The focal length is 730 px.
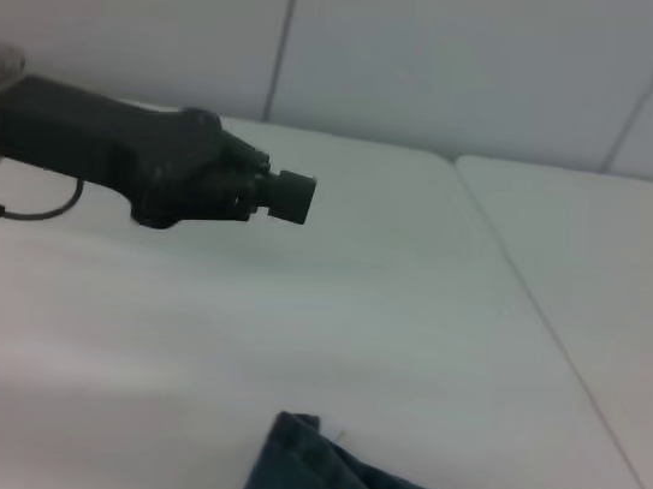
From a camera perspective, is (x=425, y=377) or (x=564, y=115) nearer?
(x=425, y=377)

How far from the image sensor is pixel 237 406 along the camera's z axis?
0.409m

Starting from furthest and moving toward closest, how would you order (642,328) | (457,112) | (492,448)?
(457,112) > (642,328) > (492,448)

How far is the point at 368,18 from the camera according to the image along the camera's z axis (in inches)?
25.15

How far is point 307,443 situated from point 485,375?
0.484ft

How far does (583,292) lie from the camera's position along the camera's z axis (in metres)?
0.587

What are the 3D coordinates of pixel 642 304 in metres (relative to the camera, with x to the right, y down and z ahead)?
(0.257, 0.049, 0.594)

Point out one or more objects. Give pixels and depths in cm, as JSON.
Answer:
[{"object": "shorts", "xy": [320, 481], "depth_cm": 37.6}]

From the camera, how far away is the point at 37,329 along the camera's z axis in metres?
0.416

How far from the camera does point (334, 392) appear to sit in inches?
17.12

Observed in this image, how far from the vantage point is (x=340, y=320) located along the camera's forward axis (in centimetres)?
48.7

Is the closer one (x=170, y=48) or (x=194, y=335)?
(x=194, y=335)

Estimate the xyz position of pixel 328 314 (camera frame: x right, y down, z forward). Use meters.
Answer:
(0.002, 0.047, 0.488)

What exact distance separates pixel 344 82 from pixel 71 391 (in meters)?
0.397

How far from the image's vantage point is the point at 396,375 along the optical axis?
1.506ft

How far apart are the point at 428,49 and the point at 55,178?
1.126 ft

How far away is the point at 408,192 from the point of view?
641mm

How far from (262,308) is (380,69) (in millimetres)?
298
